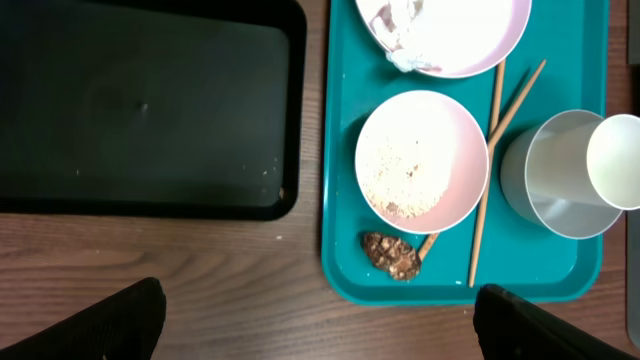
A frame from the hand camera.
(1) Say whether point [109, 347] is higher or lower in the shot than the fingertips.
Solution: lower
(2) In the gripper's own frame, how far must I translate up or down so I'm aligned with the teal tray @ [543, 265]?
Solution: down: 16 centimetres
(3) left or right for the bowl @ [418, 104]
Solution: right
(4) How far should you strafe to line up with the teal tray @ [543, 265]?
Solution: right: 24 centimetres
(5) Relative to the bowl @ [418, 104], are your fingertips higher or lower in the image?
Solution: lower
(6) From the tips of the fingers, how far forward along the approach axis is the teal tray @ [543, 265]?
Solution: ~20 centimetres
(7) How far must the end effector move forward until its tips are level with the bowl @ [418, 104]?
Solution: ~21 centimetres
